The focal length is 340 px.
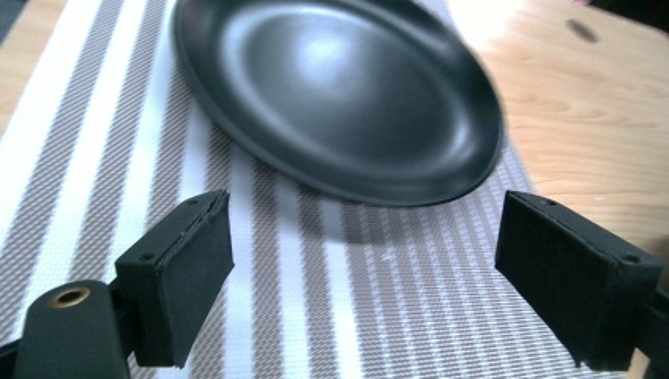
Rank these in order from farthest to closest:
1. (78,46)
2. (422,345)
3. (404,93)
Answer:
(404,93) → (78,46) → (422,345)

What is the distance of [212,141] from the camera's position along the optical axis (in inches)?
6.94

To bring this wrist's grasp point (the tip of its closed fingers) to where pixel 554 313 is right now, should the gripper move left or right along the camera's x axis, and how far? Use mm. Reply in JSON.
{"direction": "right", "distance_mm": 42}

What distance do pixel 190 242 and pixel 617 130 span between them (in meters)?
0.413

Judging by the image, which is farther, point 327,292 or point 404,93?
point 404,93

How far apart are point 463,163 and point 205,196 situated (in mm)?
161

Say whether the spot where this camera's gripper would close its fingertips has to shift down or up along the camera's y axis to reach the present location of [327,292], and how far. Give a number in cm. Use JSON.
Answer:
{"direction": "down", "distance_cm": 3.9}

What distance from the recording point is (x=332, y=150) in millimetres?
198

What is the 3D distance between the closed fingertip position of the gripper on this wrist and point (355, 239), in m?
0.063

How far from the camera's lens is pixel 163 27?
0.207 meters

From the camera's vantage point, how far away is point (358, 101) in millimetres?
228

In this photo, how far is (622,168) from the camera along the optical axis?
30.1cm

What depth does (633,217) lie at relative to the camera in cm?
26.8

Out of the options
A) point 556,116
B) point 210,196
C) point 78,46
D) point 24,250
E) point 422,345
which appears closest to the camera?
point 210,196

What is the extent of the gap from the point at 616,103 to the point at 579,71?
0.166 feet

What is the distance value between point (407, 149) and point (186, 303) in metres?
0.167

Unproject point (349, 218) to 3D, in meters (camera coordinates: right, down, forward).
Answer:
(0.008, 0.015, 0.180)

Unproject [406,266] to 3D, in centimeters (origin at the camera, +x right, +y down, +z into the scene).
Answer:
(3.7, 3.9, 17.6)

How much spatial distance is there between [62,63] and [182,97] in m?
0.058

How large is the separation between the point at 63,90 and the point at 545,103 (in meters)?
0.361

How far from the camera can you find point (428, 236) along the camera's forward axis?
19.1 cm

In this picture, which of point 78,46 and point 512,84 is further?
point 512,84

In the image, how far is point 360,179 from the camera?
7.42 inches

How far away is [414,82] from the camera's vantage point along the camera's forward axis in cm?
25.2

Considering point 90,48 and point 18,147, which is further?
point 90,48

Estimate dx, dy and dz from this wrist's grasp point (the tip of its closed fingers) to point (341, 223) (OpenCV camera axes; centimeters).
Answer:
(-0.6, 1.0, 6.3)

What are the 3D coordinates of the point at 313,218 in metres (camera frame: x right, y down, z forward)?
(-0.011, 0.015, 0.173)
